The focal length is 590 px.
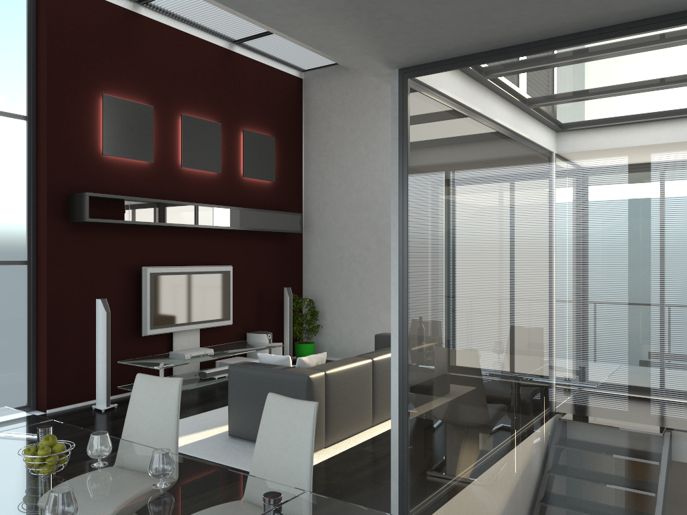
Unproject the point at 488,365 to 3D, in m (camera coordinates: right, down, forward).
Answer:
(0.77, 0.57, 3.15)

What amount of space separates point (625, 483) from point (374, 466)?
7.10 feet

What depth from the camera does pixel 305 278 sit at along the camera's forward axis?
960 cm

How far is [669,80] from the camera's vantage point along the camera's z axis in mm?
2673

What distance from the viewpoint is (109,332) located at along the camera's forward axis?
20.7 feet

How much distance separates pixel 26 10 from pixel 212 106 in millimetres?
2448

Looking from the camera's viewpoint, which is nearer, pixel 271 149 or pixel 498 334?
pixel 498 334

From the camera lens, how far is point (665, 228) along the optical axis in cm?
268

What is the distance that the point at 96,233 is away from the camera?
260 inches

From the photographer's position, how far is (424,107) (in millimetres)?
3363

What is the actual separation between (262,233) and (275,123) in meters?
1.71

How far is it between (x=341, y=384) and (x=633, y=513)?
2734mm

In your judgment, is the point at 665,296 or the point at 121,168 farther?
the point at 121,168

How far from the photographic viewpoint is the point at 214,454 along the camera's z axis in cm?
482

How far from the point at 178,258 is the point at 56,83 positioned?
2.43m

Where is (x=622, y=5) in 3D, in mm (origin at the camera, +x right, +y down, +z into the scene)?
(1208, -1095, 2579)

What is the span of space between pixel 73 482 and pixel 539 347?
2.19 metres

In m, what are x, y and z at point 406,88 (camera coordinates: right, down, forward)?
(0.36, -0.97, 3.42)

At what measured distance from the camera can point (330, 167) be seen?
932 centimetres

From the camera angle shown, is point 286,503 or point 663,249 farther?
point 663,249

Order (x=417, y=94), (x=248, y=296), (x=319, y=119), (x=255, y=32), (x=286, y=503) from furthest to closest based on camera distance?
(x=319, y=119), (x=248, y=296), (x=255, y=32), (x=417, y=94), (x=286, y=503)

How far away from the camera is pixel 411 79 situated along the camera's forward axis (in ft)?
11.2

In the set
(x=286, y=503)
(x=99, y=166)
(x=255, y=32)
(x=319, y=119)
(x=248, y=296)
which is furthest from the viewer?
(x=319, y=119)
